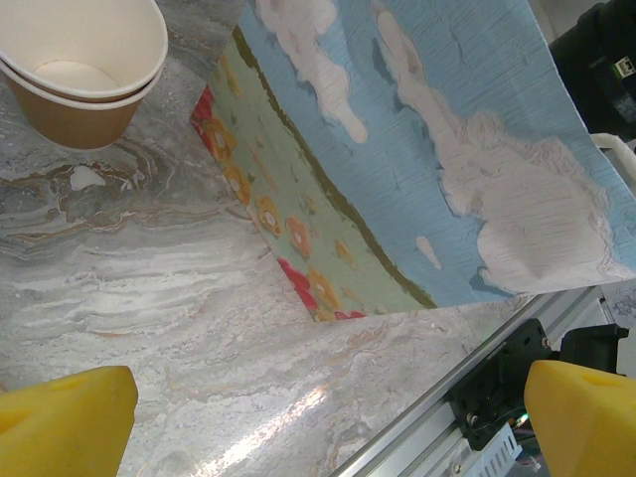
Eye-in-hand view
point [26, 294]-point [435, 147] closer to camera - point [435, 147]
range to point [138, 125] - 30.9cm
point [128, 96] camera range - 21.7cm
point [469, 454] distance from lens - 41.6cm
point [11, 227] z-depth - 25.0cm
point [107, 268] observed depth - 27.5cm
